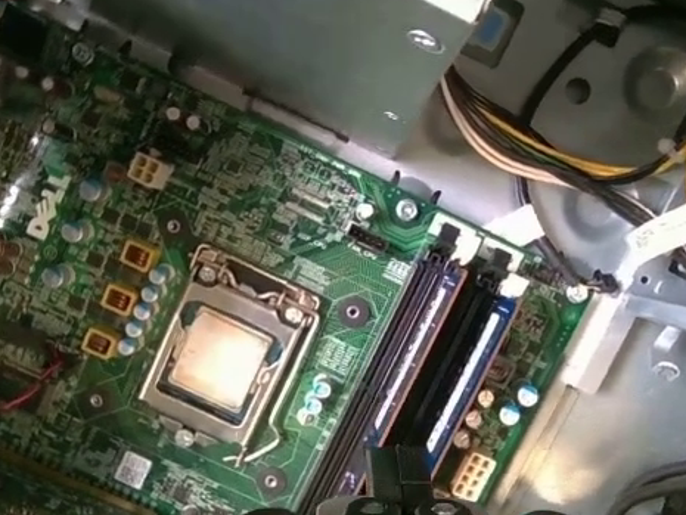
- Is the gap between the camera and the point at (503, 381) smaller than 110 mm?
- no
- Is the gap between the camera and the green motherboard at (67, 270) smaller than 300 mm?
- yes
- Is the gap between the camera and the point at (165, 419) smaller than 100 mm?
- no
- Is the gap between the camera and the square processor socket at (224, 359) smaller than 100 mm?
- no
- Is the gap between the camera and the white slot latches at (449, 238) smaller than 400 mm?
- yes
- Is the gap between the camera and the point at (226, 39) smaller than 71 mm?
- no
